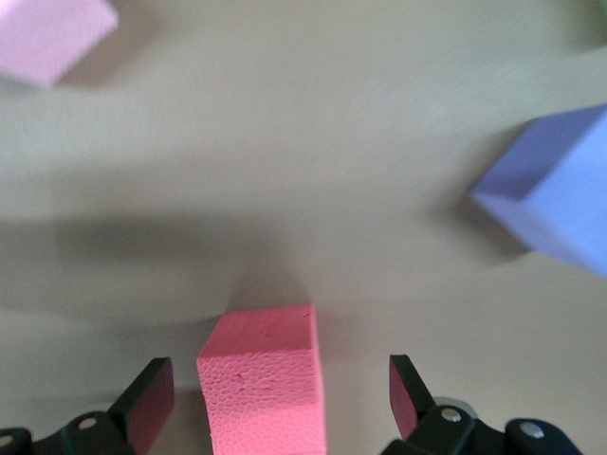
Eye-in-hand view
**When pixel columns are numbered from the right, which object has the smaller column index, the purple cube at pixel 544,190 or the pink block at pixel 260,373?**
The purple cube.

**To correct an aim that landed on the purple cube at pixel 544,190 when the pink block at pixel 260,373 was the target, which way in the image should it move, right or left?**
Left.

